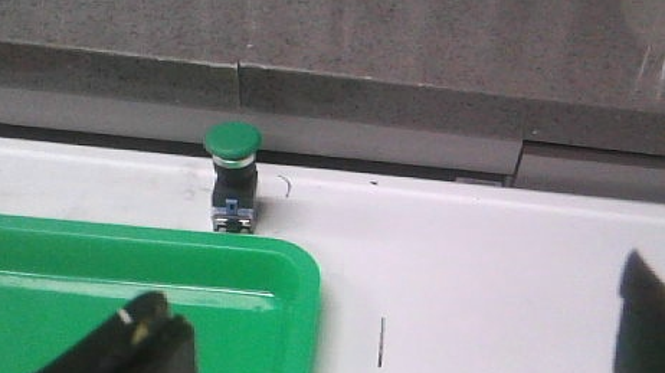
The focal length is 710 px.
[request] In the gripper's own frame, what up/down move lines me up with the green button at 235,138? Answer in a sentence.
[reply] The up/down move of the end effector in its own frame that lines it up with the green button at 235,138 is 9.6 centimeters down.
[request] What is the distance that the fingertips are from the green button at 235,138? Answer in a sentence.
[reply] From the end effector fingertips to the green button at 235,138 it is 38.2 centimeters.
